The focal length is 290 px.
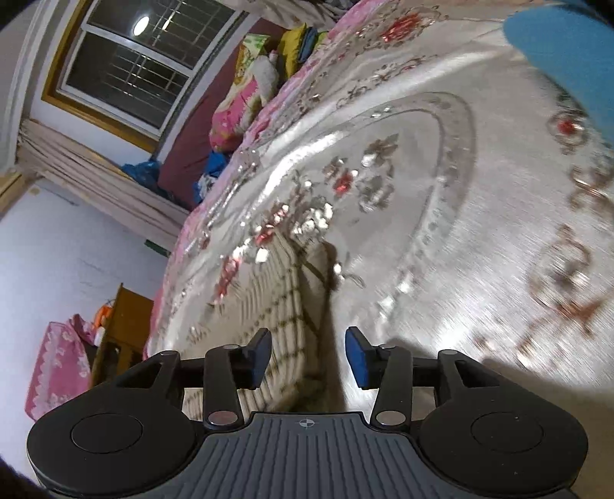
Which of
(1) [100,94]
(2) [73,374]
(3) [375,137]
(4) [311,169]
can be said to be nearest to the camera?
(3) [375,137]

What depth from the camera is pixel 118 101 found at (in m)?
1.99

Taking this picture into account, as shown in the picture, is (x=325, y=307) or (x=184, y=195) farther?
(x=184, y=195)

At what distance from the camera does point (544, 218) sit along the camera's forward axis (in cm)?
11.2

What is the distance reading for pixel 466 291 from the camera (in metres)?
0.14

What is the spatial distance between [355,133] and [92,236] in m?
2.52

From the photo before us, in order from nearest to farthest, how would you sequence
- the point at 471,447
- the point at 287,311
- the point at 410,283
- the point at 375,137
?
the point at 471,447 < the point at 410,283 < the point at 287,311 < the point at 375,137

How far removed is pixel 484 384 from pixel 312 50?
1.69 metres

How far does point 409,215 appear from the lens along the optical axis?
0.670ft

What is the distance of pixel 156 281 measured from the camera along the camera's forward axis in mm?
2260

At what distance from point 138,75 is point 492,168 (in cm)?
320.8

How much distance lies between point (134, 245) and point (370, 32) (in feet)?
8.19

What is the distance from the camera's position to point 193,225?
111.8cm

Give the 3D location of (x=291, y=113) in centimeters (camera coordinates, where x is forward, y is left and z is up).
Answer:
(58.9, 3.8, 34.8)

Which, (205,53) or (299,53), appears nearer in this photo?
(299,53)

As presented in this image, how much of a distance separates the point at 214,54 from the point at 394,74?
190.5 cm

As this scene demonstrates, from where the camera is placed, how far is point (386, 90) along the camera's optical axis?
0.32 meters

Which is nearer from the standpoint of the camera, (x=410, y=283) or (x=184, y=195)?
(x=410, y=283)

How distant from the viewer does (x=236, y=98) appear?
137.3cm

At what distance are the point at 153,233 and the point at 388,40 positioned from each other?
2.34m

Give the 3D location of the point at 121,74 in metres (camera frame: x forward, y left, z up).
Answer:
(1.946, 1.875, 1.935)

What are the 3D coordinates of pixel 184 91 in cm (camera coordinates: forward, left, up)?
(175.2, 94.2, 133.0)

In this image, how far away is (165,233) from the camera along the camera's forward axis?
2226 mm
